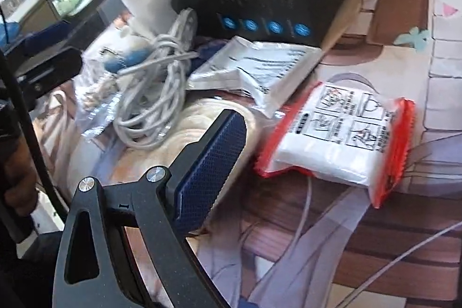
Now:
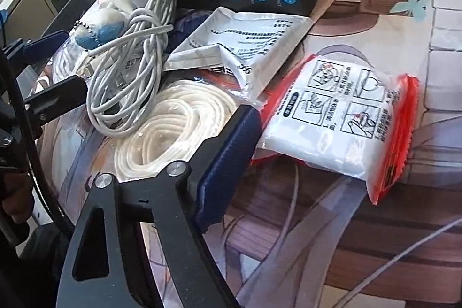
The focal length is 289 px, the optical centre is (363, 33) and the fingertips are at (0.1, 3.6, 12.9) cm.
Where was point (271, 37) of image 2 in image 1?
[286, 64]
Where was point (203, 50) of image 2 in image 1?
[223, 73]
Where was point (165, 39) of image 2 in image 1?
[188, 64]
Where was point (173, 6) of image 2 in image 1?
[193, 34]
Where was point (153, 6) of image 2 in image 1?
[177, 35]
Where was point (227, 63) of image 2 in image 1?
[245, 85]
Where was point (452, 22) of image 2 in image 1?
[450, 51]
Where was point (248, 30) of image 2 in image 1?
[264, 58]
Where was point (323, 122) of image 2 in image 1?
[330, 138]
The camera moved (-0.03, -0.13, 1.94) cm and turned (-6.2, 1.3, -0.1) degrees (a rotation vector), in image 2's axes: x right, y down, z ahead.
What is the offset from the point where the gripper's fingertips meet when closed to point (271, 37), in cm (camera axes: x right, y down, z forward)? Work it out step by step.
Match in image 1: (286, 64)
Lens distortion: small
With the camera's turn undone = (286, 64) rotated by (6.2, -1.3, 0.1) degrees = (279, 33)
Parallax in x = 279 - 271 = 8 px, too small to triangulate
Depth ≈ 15.6 cm
Right of the camera ≈ -5.2 cm
Down from the camera ≈ 0.2 cm
Offset = (right, down, depth) - fingertips = (-5.2, 0.2, 15.6) - (0.1, 3.6, 12.9) = (-5.3, -3.4, 2.7) cm
Between the fingers? no
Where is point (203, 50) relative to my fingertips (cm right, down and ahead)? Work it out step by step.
Match in image 1: (223, 73)
Lens distortion: too large to triangulate
Depth ≈ 14.2 cm
Right of the camera ≈ -8.9 cm
Down from the camera ≈ 0.9 cm
Offset = (right, down, depth) - fingertips = (-8.9, 0.9, 14.2) - (0.1, 3.6, 12.9) = (-9.0, -2.7, 1.3) cm
Between the fingers? no
